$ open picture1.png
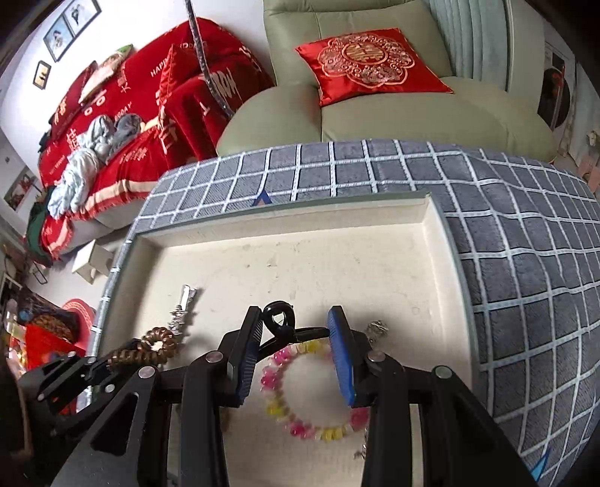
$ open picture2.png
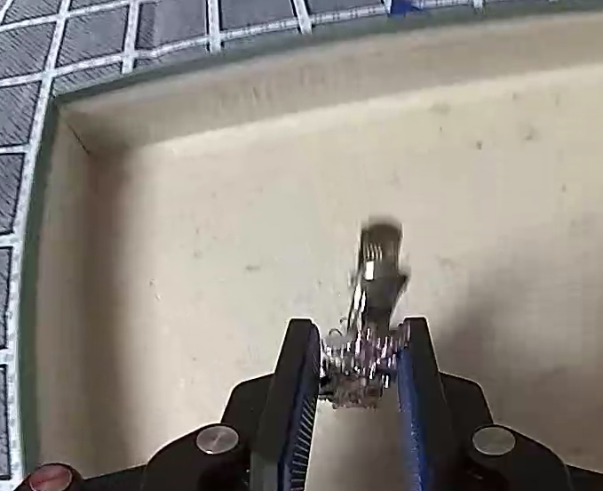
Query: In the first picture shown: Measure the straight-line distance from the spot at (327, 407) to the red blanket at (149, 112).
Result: Estimated: 61.0 in.
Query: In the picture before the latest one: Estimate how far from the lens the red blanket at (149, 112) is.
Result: The camera is 38.3 in from the red blanket at (149, 112).
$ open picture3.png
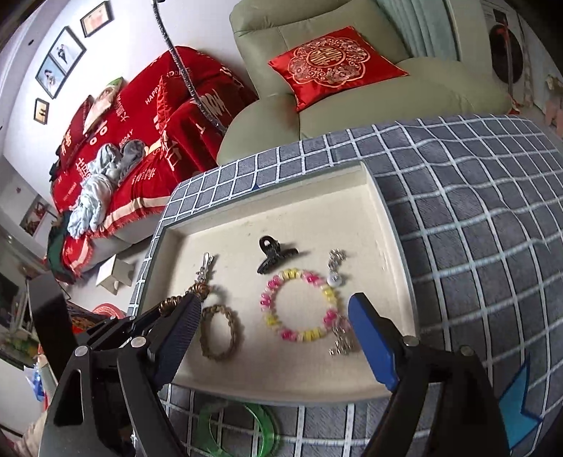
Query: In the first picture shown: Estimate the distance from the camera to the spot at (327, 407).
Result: 4.7 in from the camera.
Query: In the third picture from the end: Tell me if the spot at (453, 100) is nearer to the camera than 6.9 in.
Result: Nope.
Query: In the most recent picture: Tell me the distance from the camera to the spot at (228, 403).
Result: 6.1 in.
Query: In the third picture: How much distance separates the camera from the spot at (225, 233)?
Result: Estimated at 11.2 in.
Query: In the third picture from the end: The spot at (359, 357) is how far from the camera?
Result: Depth: 3.1 in.
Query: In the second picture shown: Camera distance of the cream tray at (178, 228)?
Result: I'd estimate 6.9 in.
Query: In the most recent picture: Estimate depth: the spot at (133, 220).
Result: It's roughly 40.5 in from the lens.
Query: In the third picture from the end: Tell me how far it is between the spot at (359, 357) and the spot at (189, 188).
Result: Around 11.9 in.
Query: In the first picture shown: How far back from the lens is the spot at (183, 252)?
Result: About 8.7 in from the camera.
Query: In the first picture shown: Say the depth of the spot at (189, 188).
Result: Depth: 11.4 in.
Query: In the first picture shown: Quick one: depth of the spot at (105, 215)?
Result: 36.7 in or so.
